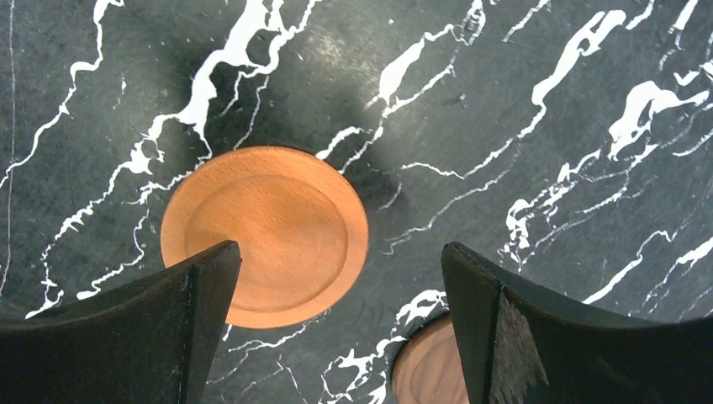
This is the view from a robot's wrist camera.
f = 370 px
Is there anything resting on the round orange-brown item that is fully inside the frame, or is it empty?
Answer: It is empty.
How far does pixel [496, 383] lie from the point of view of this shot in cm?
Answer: 9.4
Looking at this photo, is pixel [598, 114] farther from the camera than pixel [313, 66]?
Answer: Yes
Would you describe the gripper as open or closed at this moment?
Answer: Open.
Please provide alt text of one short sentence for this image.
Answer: Two dark gripper fingers hover above a black marble-patterned surface with two round brownish discs on it.
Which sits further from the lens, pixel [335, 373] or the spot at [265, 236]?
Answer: pixel [335, 373]
